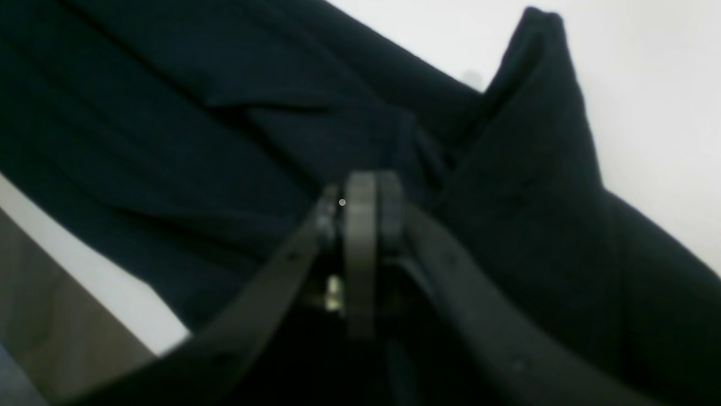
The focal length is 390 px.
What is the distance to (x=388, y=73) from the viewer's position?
0.592 feet

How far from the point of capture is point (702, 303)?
0.436 ft

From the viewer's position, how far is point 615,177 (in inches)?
5.77

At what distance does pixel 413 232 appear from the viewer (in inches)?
3.62

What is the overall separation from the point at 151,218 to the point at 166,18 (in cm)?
11.1

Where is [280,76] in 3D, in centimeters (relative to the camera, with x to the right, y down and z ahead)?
(-3.9, -6.2, 19.5)

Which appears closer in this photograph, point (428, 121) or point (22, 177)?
point (428, 121)

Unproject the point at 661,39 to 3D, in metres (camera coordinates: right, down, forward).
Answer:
(0.116, -0.062, 0.148)

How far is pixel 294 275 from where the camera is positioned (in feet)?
0.259

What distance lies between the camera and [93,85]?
9.27 inches

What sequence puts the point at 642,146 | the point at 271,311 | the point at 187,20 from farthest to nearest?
the point at 187,20, the point at 642,146, the point at 271,311

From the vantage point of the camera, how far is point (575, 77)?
15.1 centimetres

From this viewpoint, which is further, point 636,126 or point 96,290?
point 96,290

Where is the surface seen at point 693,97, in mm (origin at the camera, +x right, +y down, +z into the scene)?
(126, -40, 144)

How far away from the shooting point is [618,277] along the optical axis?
138 millimetres

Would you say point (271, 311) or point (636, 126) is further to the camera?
point (636, 126)

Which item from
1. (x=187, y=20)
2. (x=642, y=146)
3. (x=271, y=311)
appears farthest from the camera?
(x=187, y=20)

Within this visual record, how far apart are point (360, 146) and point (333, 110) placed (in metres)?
0.022

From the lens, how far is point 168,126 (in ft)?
0.711

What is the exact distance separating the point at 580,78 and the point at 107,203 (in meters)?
0.243

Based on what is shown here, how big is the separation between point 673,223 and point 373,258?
0.420ft

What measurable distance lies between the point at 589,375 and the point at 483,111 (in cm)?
12.0

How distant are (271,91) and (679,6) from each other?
0.564 feet
